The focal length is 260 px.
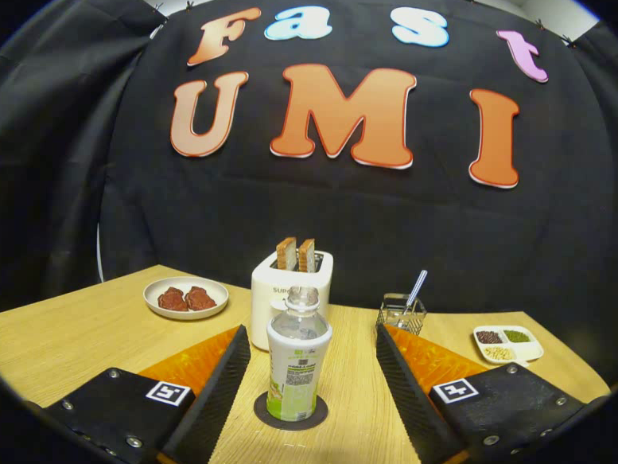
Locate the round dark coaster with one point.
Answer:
[291,425]

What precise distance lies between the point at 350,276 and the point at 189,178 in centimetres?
52.1

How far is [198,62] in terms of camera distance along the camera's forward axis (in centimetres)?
62.0

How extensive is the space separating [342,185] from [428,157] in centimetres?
20.4

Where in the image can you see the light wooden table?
(60, 339)

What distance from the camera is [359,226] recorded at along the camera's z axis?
556mm

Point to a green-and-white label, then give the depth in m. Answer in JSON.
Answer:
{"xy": [297, 360], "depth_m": 0.181}

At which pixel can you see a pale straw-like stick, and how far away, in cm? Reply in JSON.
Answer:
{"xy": [417, 286], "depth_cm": 44.8}

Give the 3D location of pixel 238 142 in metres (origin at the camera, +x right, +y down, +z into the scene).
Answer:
(-0.179, -0.257, 0.602)

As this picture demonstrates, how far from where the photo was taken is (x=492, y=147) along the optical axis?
0.463 meters

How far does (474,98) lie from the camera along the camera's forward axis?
452 mm

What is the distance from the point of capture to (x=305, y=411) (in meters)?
0.210

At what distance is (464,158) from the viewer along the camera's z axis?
48.4cm

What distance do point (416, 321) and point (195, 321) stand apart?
386 mm

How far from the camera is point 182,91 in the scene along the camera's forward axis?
2.093 feet

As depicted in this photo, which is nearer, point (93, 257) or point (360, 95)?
point (360, 95)

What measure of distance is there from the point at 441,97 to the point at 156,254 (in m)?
0.967

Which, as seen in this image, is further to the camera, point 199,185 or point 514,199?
point 199,185

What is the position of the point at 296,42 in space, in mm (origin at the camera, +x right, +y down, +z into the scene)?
(-39, -597, 535)

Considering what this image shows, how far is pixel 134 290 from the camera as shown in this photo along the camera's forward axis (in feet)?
1.617
